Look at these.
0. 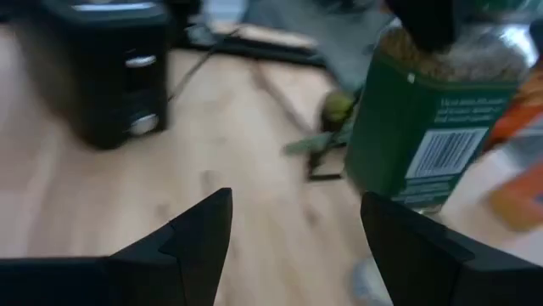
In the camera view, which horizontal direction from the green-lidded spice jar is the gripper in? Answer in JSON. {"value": "left"}
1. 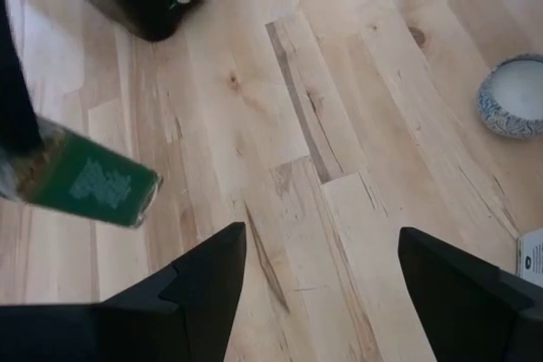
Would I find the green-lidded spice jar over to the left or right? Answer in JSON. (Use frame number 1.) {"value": "left"}
